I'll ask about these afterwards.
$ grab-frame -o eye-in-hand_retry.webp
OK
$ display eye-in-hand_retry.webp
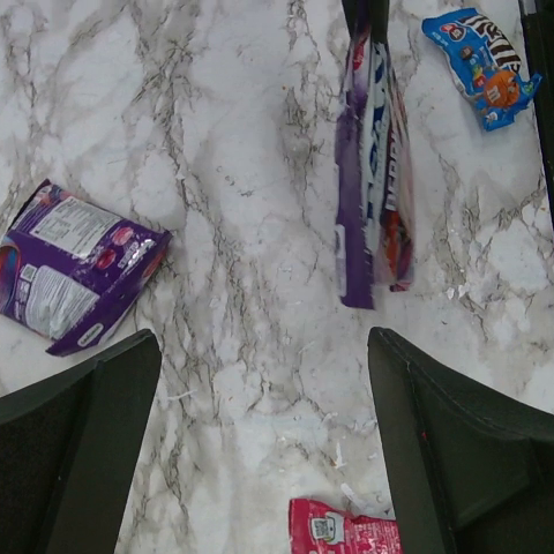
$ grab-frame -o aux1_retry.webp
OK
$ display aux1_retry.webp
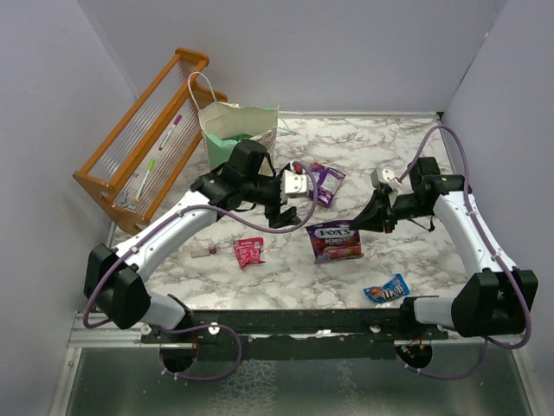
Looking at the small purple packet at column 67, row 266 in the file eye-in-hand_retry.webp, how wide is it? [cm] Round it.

12 cm.

